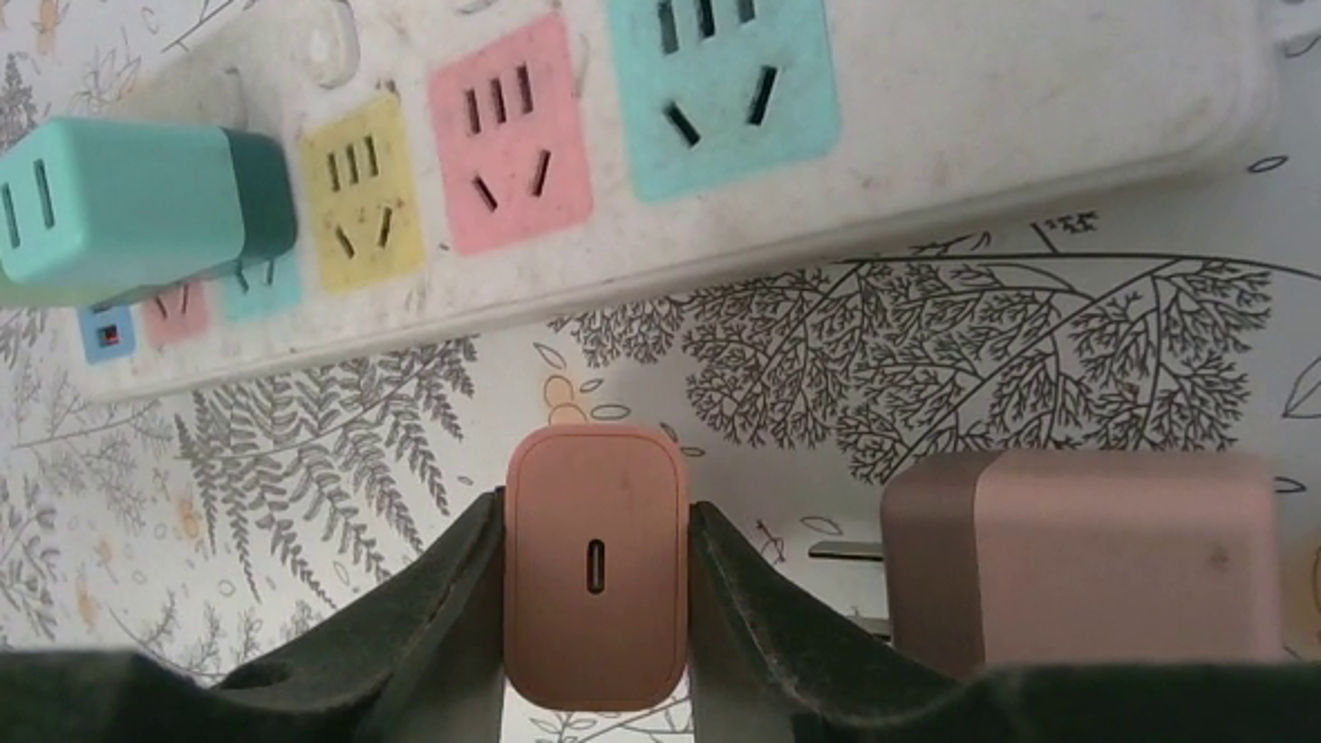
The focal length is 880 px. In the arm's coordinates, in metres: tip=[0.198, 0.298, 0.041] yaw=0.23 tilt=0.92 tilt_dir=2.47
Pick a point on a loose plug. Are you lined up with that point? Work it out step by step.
Loose plug: pixel (1075, 558)
Spot straight below the gripper: (701, 482)
Gap right in the image ≈ 0.072 m
Gap up in the image ≈ 0.008 m (measured in the arm's xy plane; from this camera angle, the point appears below the landing spot)
Image right, in the arm's axes = (cos(yaw), sin(yaw)) = (cos(0.23), sin(0.23)) = (0.974, 0.228)
Image up, in the arm's axes = (-sin(yaw), cos(yaw)) = (-0.228, 0.974)
Move = gap right * image right + gap up * image up = 0.072 * (0.974, 0.228) + 0.008 * (-0.228, 0.974) = (0.068, 0.024) m
Goal = tip + move = (0.198, 0.298) + (0.068, 0.024) = (0.266, 0.322) m
Length of the move = sqrt(0.068^2 + 0.024^2) = 0.072 m
Lined up (within 0.02 m)? 0.072 >= 0.02, so no
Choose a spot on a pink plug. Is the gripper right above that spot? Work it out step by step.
Pink plug: pixel (596, 614)
Spot straight below the gripper: (701, 482)
Gap right in the image ≈ 0.013 m (measured in the arm's xy plane; from this camera angle, the point appears left of the landing spot)
Gap up in the image ≈ -0.008 m
Image right, in the arm's axes = (cos(yaw), sin(yaw)) = (cos(0.23), sin(0.23)) = (0.974, 0.228)
Image up, in the arm's axes = (-sin(yaw), cos(yaw)) = (-0.228, 0.974)
Move = gap right * image right + gap up * image up = 0.013 * (0.974, 0.228) + (-0.008) * (-0.228, 0.974) = (0.014, -0.005) m
Goal = tip + move = (0.198, 0.298) + (0.014, -0.005) = (0.212, 0.293) m
Length of the move = sqrt(0.014^2 + (-0.005)^2) = 0.015 m
Lined up (within 0.02 m)? 0.015 < 0.02, so yes
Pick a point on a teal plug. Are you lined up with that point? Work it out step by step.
Teal plug: pixel (126, 207)
Spot straight below the gripper: (701, 482)
Gap right in the image ≈ -0.082 m
Gap up in the image ≈ 0.052 m
Image right, in the arm's axes = (cos(yaw), sin(yaw)) = (cos(0.23), sin(0.23)) = (0.974, 0.228)
Image up, in the arm's axes = (-sin(yaw), cos(yaw)) = (-0.228, 0.974)
Move = gap right * image right + gap up * image up = -0.082 * (0.974, 0.228) + 0.052 * (-0.228, 0.974) = (-0.092, 0.032) m
Goal = tip + move = (0.198, 0.298) + (-0.092, 0.032) = (0.106, 0.330) m
Length of the move = sqrt((-0.092)^2 + 0.032^2) = 0.097 m
Lined up (within 0.02 m)? 0.097 >= 0.02, so no
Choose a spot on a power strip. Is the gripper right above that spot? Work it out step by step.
Power strip: pixel (1053, 10)
Spot straight below the gripper: (701, 482)
Gap right in the image ≈ 0.064 m
Gap up in the image ≈ 0.072 m
Image right, in the arm's axes = (cos(yaw), sin(yaw)) = (cos(0.23), sin(0.23)) = (0.974, 0.228)
Image up, in the arm's axes = (-sin(yaw), cos(yaw)) = (-0.228, 0.974)
Move = gap right * image right + gap up * image up = 0.064 * (0.974, 0.228) + 0.072 * (-0.228, 0.974) = (0.046, 0.085) m
Goal = tip + move = (0.198, 0.298) + (0.046, 0.085) = (0.244, 0.383) m
Length of the move = sqrt(0.046^2 + 0.085^2) = 0.097 m
Lined up (within 0.02 m)? 0.097 >= 0.02, so no
